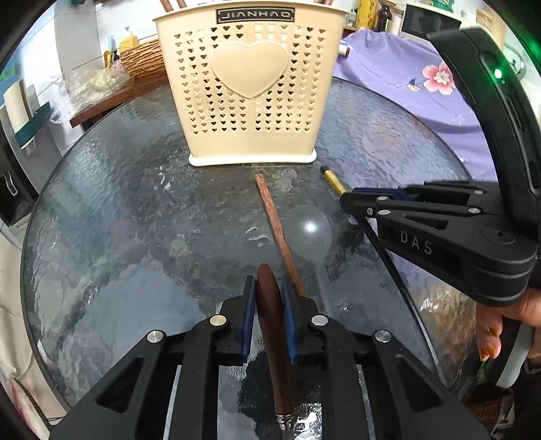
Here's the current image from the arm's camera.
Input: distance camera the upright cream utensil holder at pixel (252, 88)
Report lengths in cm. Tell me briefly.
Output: Looks like 13.5cm.
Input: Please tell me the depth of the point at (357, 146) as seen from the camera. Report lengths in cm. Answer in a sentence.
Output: The point at (357, 146) sits about 23.4cm away.
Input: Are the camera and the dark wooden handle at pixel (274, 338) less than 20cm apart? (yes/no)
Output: Yes
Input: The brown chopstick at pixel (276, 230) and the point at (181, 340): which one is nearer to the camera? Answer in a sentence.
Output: The point at (181, 340) sits closer.
